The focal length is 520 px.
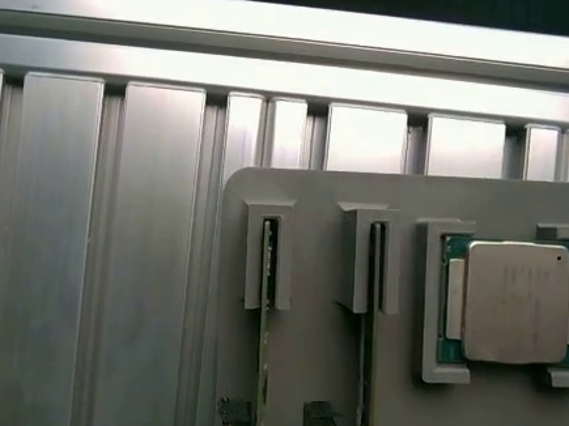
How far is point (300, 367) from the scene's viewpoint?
0.192 m

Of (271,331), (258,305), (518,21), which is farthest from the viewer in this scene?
(518,21)

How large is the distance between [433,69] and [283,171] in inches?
2.92

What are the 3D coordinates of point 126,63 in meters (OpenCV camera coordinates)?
(-0.062, -0.058, 0.197)

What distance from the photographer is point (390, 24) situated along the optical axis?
0.678 ft

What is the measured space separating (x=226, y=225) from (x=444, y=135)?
0.304ft

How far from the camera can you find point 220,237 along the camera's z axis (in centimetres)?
19.8

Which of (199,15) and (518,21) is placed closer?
(199,15)

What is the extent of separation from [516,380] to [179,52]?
0.180m

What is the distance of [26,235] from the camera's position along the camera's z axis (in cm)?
19.1

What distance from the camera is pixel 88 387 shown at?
191 mm

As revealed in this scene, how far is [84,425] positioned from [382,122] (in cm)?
16.5

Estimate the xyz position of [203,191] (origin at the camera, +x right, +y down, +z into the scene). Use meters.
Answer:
(-0.032, -0.008, 0.199)

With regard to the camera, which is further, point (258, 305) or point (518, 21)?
point (518, 21)

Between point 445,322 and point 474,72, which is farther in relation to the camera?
point 474,72

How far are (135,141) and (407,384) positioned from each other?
0.454ft

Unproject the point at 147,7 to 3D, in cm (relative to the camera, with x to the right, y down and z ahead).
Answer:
(-5.4, -8.0, 19.8)

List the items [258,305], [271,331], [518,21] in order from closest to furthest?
[258,305] → [271,331] → [518,21]

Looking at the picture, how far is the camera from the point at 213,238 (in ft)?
0.650

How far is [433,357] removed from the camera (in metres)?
0.186

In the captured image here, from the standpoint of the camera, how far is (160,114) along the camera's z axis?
7.77 inches

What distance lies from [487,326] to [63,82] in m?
0.181

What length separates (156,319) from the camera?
0.638ft
